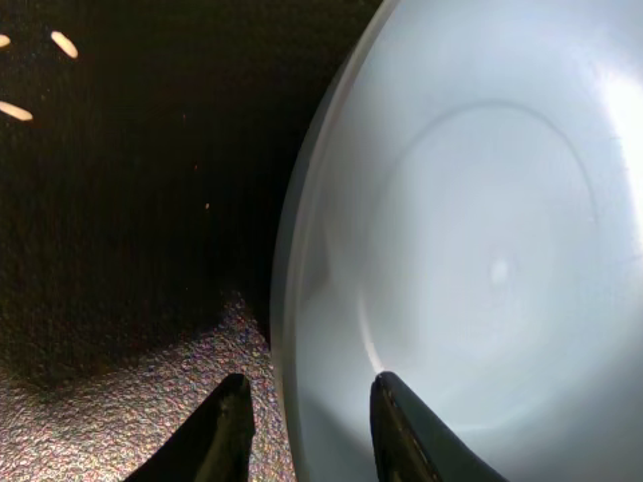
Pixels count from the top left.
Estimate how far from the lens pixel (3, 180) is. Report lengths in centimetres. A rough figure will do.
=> 9 cm
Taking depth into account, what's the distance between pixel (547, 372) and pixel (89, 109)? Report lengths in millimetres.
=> 181 mm
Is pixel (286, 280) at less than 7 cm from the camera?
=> no
